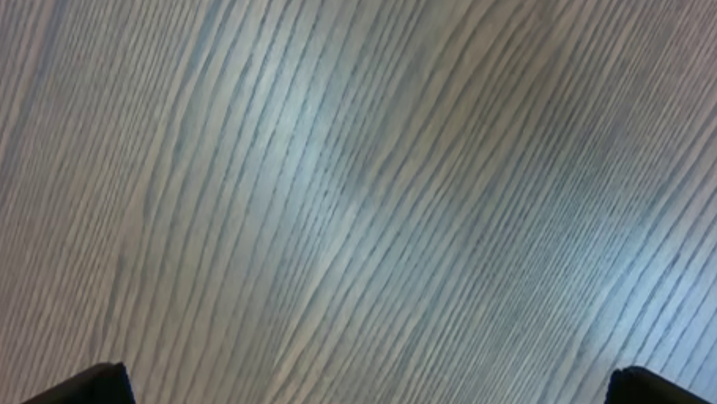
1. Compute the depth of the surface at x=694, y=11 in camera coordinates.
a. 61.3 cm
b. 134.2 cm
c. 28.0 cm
c. 28.0 cm
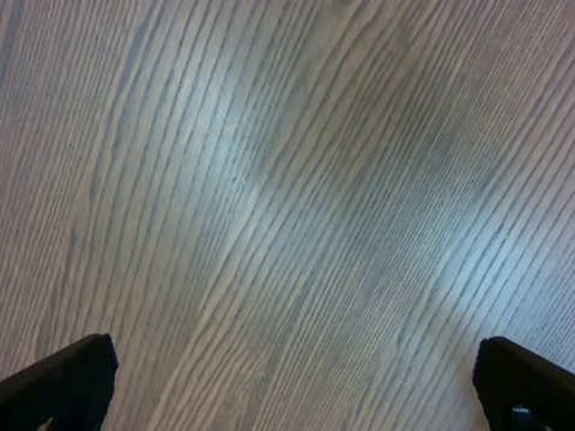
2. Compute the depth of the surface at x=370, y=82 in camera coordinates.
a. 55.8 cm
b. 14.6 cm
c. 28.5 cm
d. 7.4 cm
c. 28.5 cm
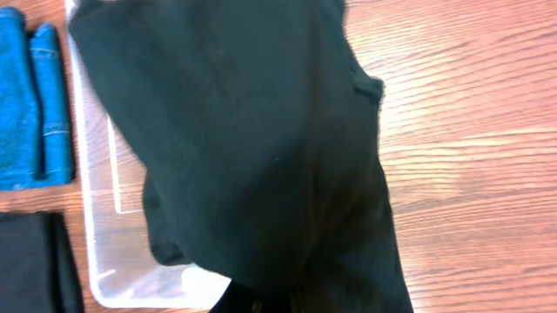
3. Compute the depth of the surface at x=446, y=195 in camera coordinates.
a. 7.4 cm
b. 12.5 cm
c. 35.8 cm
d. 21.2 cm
c. 35.8 cm
